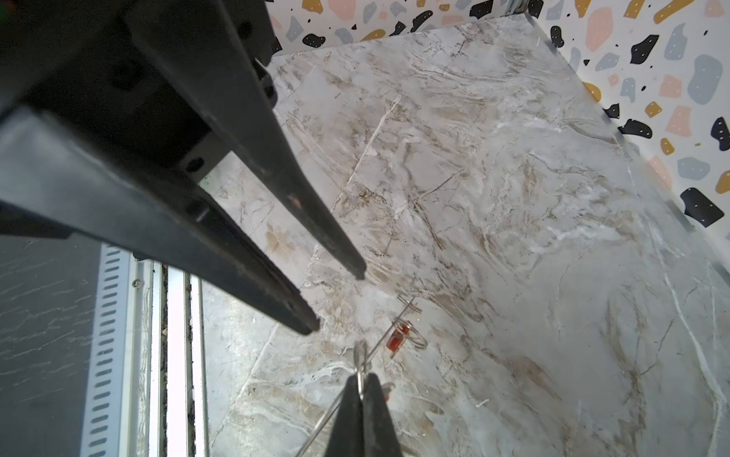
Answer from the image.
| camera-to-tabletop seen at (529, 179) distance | 448 mm |
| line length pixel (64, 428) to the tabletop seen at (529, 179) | 674 mm |
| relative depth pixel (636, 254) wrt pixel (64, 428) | 108 mm |
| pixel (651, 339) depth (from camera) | 357 mm |
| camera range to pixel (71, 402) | 305 mm |
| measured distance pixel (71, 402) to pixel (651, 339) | 705 mm |
